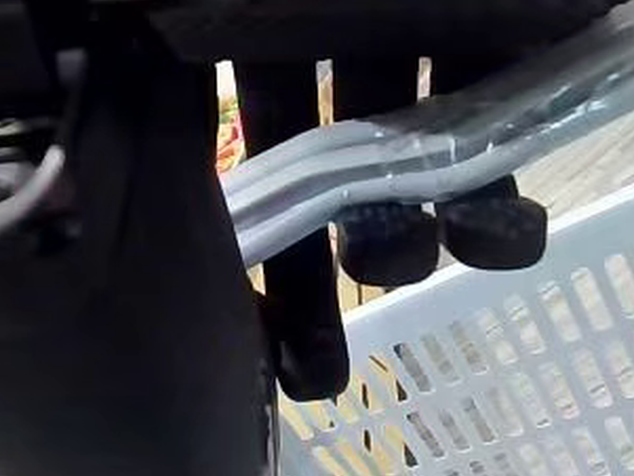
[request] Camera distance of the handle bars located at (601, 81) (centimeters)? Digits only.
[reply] 7.8
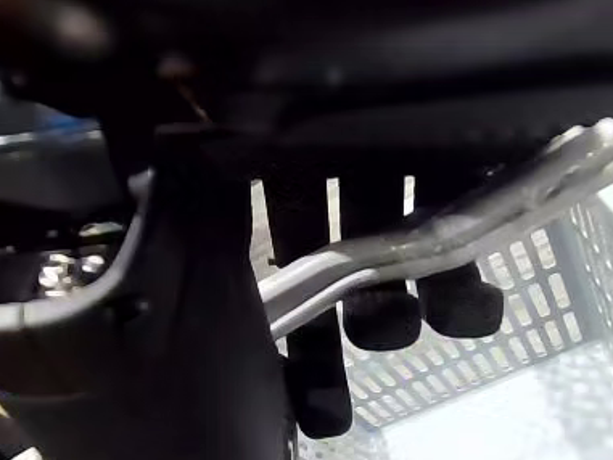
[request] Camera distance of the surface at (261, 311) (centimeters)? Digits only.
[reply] 8.0
